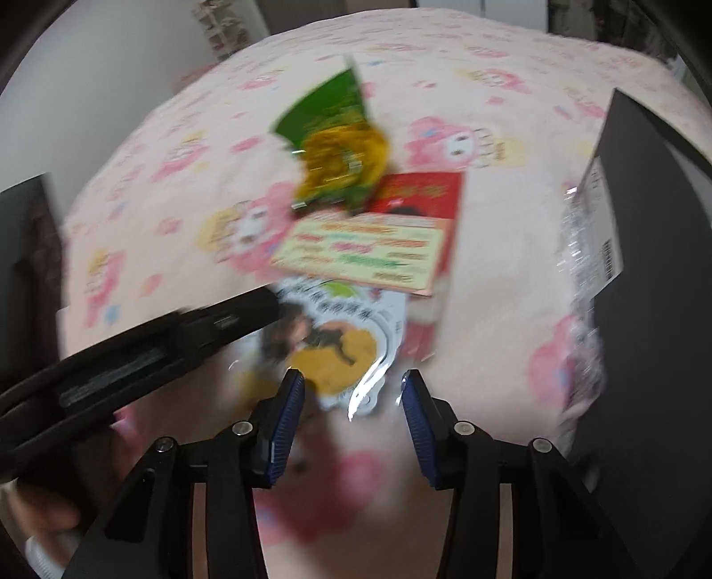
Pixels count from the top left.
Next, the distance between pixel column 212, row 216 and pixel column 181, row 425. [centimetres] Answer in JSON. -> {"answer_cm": 16.7}
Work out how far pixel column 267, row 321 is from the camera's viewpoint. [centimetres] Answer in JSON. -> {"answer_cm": 14.0}
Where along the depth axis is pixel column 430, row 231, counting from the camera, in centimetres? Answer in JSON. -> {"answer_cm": 15.8}
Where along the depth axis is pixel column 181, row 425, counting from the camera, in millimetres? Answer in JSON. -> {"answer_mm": 135}
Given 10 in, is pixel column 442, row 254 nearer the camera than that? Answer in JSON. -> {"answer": true}
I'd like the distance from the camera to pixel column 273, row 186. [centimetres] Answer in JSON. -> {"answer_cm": 20.9}
